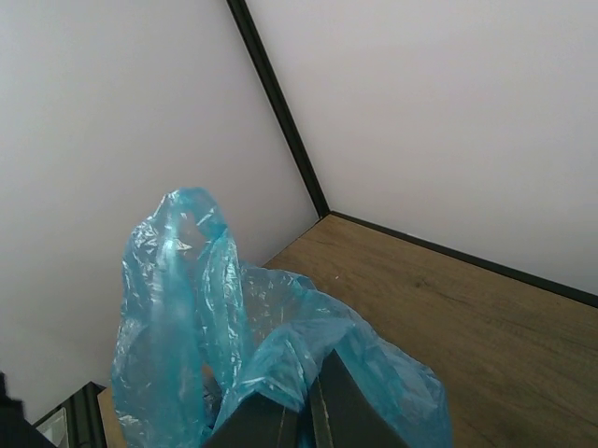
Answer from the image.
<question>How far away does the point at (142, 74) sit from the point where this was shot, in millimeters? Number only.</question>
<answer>738</answer>
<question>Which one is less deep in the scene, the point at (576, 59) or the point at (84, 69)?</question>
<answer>point at (576, 59)</answer>
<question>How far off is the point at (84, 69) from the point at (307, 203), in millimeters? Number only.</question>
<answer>624</answer>
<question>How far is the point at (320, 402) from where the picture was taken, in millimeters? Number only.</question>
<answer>64</answer>
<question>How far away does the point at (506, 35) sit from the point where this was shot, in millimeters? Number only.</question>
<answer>443</answer>
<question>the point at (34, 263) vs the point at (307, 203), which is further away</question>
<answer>point at (307, 203)</answer>
